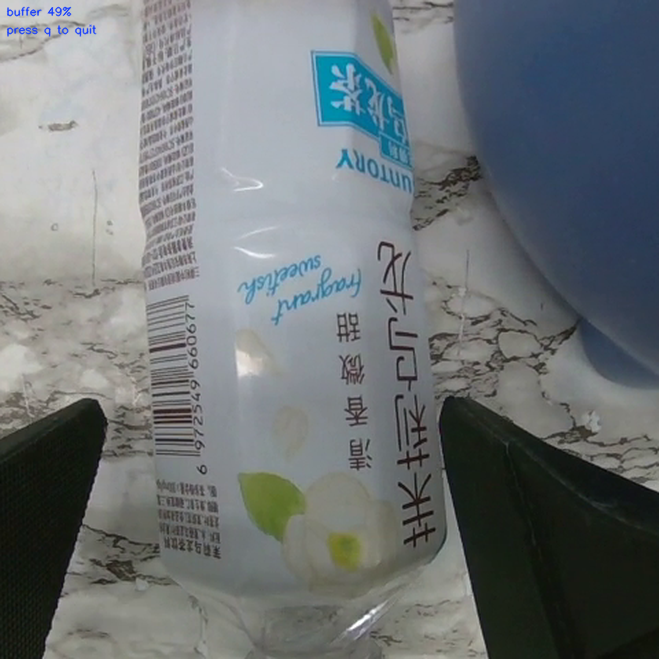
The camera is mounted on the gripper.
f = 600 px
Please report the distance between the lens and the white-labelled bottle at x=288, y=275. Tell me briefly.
Roughly 110 millimeters from the viewpoint.

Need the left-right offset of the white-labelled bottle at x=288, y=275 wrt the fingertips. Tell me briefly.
Estimate: 5 millimeters right.

